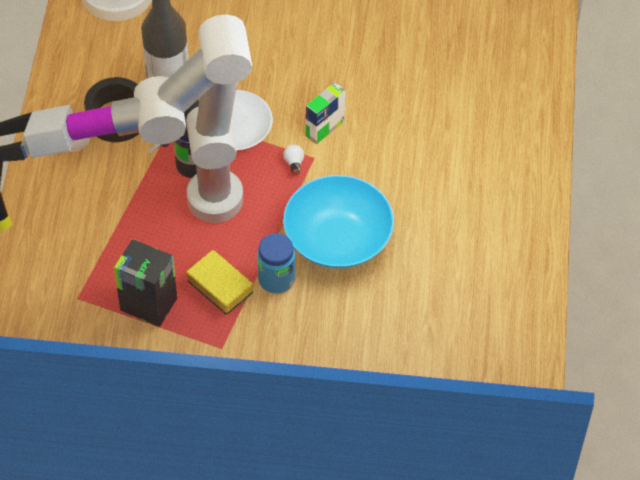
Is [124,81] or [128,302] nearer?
[128,302]

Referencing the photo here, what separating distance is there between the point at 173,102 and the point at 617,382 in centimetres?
150.5

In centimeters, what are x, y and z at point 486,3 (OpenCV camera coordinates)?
(30.8, -43.7, 343.6)

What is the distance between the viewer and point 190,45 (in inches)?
132.81

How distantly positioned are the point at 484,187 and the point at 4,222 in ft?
2.691

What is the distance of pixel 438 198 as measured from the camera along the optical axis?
3.191 m

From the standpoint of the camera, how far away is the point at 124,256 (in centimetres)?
296.1

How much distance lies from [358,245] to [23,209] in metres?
0.575

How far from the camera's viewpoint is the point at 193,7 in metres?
3.423

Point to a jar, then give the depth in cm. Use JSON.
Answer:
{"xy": [276, 263], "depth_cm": 300.3}

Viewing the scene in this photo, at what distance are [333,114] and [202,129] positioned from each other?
32.9cm

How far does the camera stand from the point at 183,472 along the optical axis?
292.5 centimetres

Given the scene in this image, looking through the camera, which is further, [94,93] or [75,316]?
[94,93]

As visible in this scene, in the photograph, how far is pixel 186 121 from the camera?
3044 millimetres

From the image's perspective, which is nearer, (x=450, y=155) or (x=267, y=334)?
(x=267, y=334)

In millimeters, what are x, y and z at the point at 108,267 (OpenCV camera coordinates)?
(-353, 46, 3106)

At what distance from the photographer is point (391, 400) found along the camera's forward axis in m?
2.662

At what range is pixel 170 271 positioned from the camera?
2.983m
